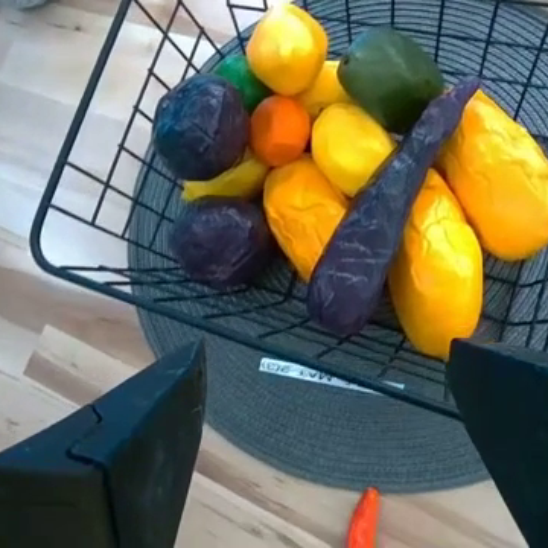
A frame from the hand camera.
Prompt: Camera-to-dark aubergine at <385, 200> range?
Response: 0.261m from the camera.

Prompt: how much sideways and how much vertical for the gripper to target the dark aubergine at <385, 200>
Response: Go 0.043m right and 0.001m up.

